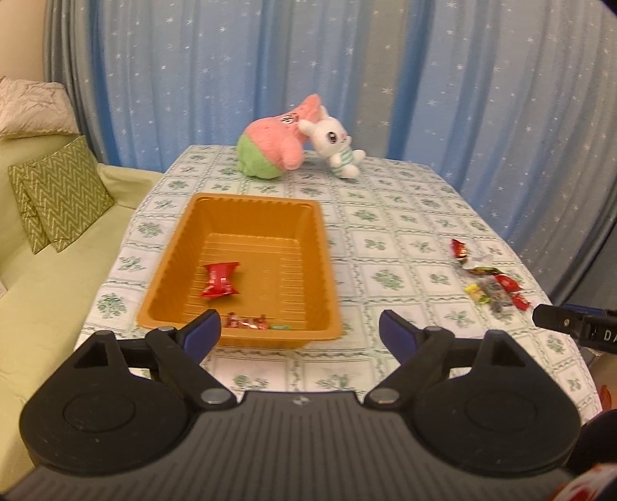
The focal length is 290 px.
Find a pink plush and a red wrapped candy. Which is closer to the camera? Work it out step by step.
Pink plush: at (272, 144), depth ≈ 59.6 cm
Red wrapped candy: at (219, 279), depth ≈ 36.3 cm
Depths: 36.3 < 59.6
Closer to the camera: red wrapped candy
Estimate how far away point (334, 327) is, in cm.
28.3
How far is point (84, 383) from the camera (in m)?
0.05
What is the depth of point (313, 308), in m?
0.35
